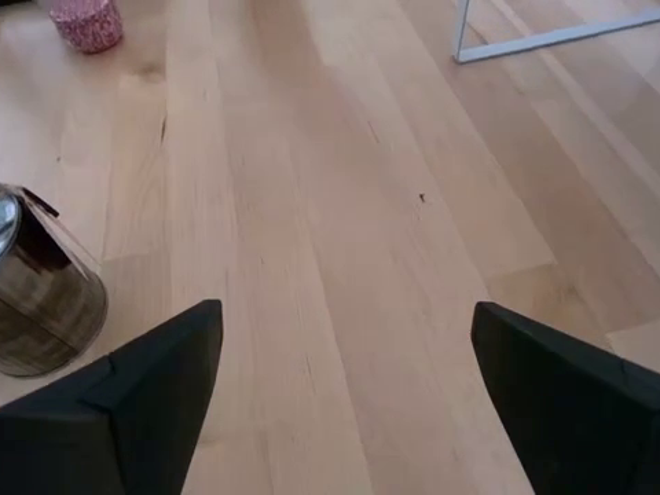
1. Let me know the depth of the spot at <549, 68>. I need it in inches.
About 14.5 inches.
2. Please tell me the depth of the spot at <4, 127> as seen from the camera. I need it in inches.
About 14.9 inches.
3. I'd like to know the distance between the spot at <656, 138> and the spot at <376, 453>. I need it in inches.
About 11.3 inches.
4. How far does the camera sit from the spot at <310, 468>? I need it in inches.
About 8.4 inches.
